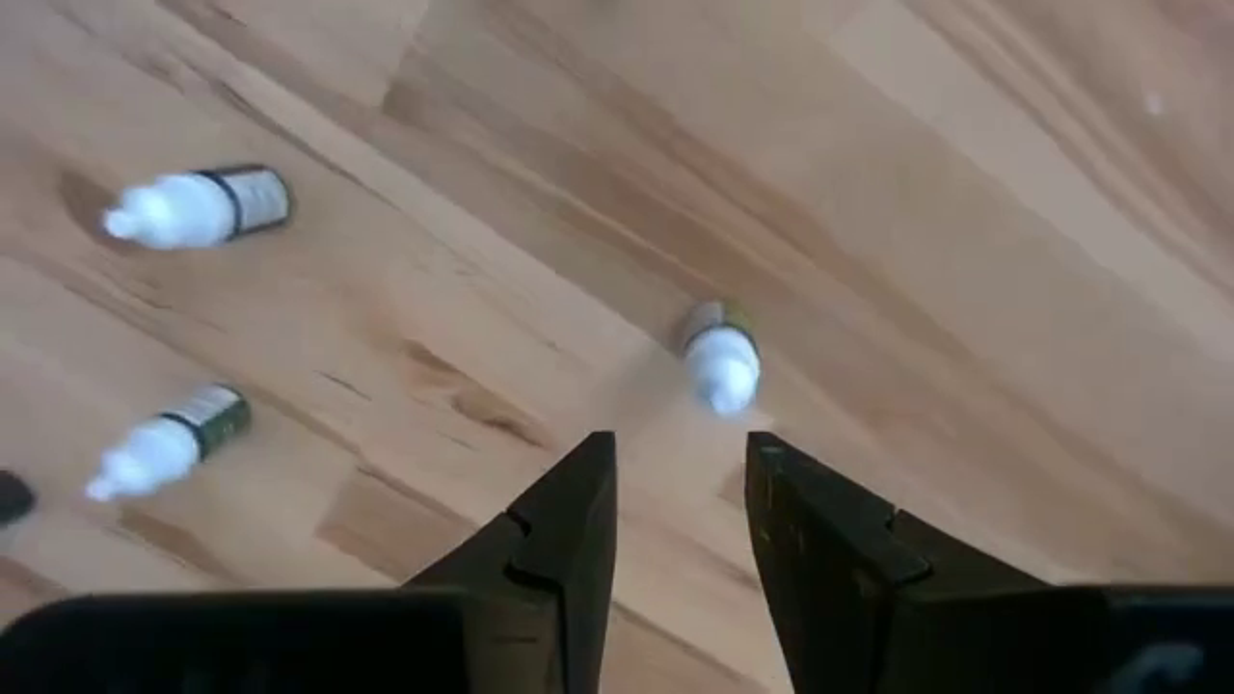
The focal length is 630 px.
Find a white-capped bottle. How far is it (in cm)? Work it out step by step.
Position in the image: (722, 353)
Edge pixels: (688, 370), (754, 348)
Span in pixels = sqrt((754 - 688)**2 + (370 - 348)**2) = 70 px
True span ~ 1.7 cm
Distance = focal length * true span / span in pixels = 630 * 1.7 / 70 = 15.3 cm
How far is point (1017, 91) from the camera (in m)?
0.152
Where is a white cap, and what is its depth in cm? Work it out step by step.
Position in the image: (157, 455)
Edge pixels: (127, 440), (152, 490)
Span in pixels = sqrt((152 - 127)**2 + (490 - 440)**2) = 56 px
True span ~ 1.6 cm
Distance = focal length * true span / span in pixels = 630 * 1.6 / 56 = 18.0 cm
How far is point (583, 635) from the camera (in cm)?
7.2
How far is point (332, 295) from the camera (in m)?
0.189
